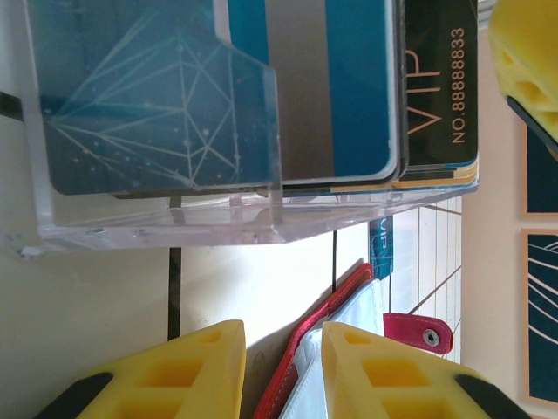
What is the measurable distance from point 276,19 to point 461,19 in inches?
1.95

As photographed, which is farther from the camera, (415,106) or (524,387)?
(524,387)

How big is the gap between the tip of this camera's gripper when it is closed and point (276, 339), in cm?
3.8

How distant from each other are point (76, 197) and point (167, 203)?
0.022m

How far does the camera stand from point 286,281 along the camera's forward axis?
13.5 cm

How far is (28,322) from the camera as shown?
0.062 m

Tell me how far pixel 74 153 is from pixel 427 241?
38.2 cm

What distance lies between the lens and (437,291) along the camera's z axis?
435mm

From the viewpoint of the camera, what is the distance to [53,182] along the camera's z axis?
6.1cm

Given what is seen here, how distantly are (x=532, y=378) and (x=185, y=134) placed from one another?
0.840 metres

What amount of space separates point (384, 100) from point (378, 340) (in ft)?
0.172

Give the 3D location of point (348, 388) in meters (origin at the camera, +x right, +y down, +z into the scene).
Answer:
(0.013, 0.032, 0.062)

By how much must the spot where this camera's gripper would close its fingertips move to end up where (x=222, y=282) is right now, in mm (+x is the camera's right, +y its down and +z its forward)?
(-18, -13, 11)

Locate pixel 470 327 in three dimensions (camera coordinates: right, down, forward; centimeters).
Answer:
(39.3, 23.6, 69.5)

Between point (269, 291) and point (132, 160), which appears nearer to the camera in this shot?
point (132, 160)

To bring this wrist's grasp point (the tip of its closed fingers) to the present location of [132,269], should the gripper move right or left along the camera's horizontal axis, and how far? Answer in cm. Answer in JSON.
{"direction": "left", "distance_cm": 3.5}

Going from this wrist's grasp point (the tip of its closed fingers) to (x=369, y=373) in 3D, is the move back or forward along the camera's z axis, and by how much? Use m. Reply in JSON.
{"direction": "back", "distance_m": 0.025}

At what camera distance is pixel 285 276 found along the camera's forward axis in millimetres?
134

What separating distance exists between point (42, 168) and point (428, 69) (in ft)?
0.275

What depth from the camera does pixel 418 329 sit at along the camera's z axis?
207 mm

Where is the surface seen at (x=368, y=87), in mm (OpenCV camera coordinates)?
(14, -19, 52)

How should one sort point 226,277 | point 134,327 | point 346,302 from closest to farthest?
point 134,327 → point 226,277 → point 346,302

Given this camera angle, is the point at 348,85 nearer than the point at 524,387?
Yes

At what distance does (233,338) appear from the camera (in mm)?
80

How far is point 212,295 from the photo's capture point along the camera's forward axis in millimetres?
101

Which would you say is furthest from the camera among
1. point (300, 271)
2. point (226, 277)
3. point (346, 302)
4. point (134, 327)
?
point (346, 302)

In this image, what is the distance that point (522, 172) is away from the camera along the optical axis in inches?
26.29
